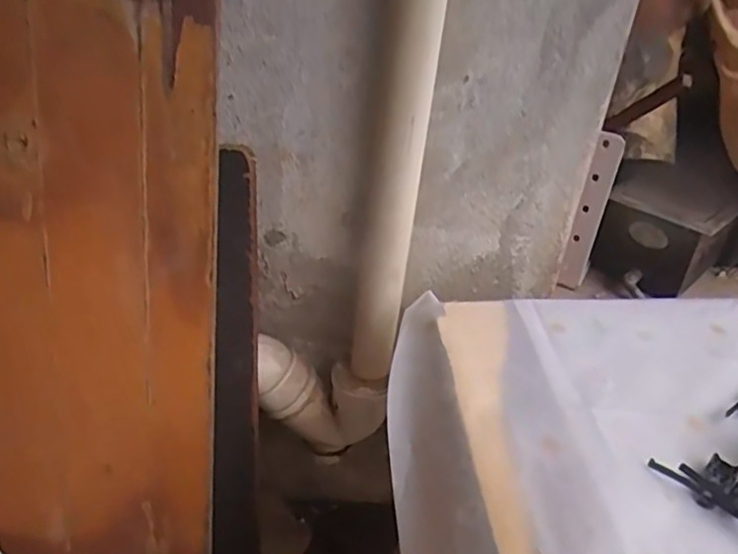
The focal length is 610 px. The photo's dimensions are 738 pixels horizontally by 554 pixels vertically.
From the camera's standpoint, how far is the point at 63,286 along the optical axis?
2.039ft

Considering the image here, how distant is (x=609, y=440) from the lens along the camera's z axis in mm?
471

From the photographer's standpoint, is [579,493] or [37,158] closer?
[579,493]

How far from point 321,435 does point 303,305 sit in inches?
6.46

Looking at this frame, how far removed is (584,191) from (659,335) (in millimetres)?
176

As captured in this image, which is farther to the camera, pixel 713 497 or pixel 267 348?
pixel 267 348

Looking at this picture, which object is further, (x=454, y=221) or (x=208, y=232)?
(x=454, y=221)

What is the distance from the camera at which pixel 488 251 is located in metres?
0.694

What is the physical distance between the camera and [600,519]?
410mm

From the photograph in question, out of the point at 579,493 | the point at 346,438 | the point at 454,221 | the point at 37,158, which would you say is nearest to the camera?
the point at 579,493

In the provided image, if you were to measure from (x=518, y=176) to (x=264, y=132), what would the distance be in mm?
268

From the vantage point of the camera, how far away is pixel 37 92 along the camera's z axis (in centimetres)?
58.8

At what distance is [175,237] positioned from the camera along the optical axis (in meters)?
0.581

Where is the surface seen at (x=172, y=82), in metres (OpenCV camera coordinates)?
(-0.172, -0.170, 0.536)

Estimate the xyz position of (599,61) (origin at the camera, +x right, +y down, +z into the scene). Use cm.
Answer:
(21.5, -20.1, 57.3)

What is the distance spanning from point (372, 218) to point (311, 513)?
52.4 cm

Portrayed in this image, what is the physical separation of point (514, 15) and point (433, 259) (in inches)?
10.55

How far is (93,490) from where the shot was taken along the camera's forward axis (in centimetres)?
68.4

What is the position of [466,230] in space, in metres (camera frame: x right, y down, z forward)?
(0.108, -0.051, 0.678)

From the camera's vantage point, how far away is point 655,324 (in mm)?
626

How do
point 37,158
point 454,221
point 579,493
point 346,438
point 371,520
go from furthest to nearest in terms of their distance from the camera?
1. point 371,520
2. point 346,438
3. point 454,221
4. point 37,158
5. point 579,493

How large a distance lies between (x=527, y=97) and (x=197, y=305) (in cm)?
38.4

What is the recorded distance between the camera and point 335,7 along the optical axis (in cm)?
55.5
